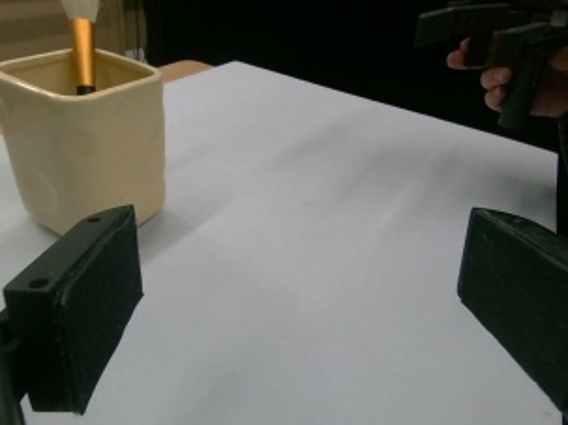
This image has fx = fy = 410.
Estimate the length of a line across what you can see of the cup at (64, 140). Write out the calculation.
Physical span ≈ 9.7 cm
Opposite edges: (9, 147), (163, 129)
Span in the image = sqrt((163 - 9)^2 + (147 - 129)^2) = 155 px
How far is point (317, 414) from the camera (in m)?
0.210
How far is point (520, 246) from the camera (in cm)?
7.9
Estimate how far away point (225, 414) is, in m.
0.205
